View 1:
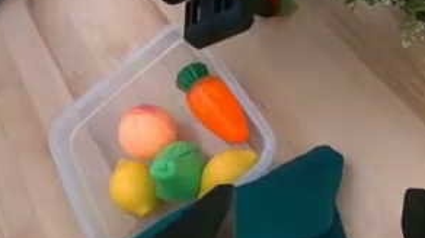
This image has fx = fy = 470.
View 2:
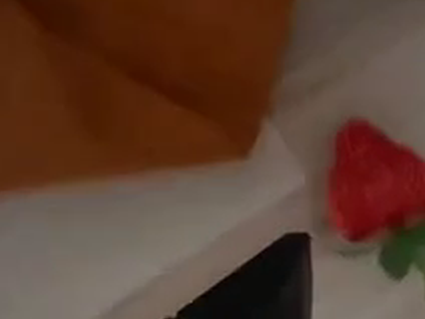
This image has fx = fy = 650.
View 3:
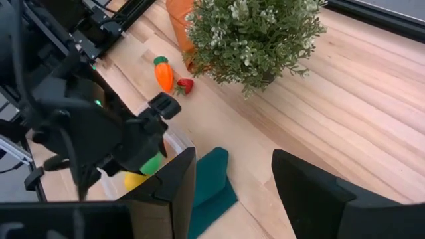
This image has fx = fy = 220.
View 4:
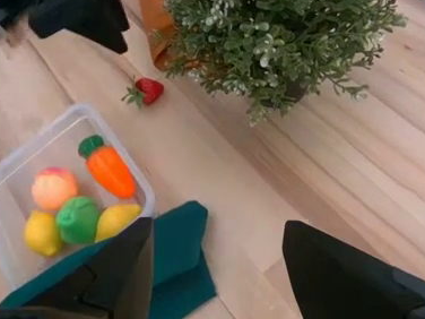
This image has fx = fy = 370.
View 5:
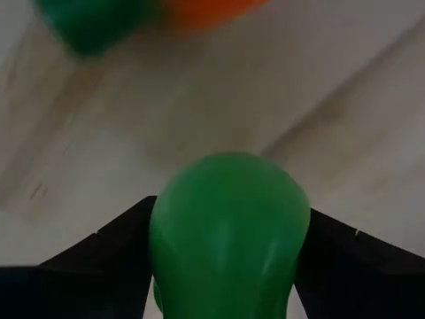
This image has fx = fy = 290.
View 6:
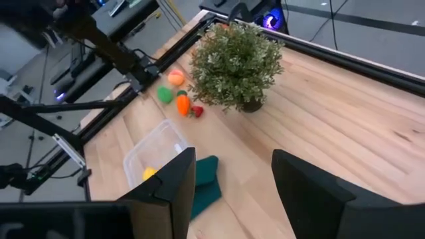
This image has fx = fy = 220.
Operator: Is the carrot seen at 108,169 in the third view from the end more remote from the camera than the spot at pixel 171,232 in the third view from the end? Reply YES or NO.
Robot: YES
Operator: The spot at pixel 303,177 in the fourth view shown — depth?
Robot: 386 mm
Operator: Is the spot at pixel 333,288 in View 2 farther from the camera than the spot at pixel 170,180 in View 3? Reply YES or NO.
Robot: YES
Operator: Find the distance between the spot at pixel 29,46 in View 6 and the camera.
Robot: 4206 mm
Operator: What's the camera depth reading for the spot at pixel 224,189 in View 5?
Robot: 74 mm
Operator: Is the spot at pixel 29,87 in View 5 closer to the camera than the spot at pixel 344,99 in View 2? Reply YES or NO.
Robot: YES
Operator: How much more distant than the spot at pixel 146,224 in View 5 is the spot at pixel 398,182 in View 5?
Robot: 61 mm
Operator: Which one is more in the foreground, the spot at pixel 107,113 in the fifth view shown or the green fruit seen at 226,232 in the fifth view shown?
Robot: the green fruit seen at 226,232 in the fifth view shown
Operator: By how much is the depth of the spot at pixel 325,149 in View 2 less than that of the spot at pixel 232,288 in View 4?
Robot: 164 mm
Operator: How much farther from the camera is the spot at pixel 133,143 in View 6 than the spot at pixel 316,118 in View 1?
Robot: 297 mm
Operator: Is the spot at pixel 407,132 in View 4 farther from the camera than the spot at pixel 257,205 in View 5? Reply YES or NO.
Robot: YES
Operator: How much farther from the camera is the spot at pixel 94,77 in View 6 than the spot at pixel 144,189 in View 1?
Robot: 673 mm
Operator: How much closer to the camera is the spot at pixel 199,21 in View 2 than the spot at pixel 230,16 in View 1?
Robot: 162 mm
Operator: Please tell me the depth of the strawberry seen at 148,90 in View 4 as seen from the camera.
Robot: 452 mm
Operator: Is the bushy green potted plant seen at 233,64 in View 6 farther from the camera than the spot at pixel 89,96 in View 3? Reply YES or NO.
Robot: YES
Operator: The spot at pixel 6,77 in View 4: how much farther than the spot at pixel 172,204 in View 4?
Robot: 149 mm
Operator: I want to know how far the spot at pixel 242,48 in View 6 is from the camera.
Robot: 414 mm
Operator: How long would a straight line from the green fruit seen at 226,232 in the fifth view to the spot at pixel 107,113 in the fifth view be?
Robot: 63 mm
